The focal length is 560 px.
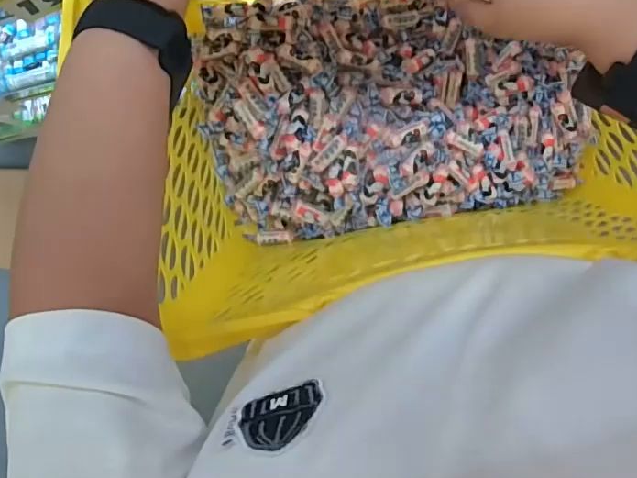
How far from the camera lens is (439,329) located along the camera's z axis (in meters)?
0.256

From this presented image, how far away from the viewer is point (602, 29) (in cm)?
30.2

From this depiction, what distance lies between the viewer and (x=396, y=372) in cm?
23.1

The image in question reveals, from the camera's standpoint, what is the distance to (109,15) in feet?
0.897

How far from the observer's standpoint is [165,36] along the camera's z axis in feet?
0.933

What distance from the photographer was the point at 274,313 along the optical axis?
1.193 feet

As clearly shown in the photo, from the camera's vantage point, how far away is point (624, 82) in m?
0.311

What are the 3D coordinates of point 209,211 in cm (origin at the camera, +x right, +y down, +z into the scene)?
(-10.4, -2.5, 53.0)

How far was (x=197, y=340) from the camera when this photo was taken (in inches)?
14.31

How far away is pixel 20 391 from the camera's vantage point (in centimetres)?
22.1
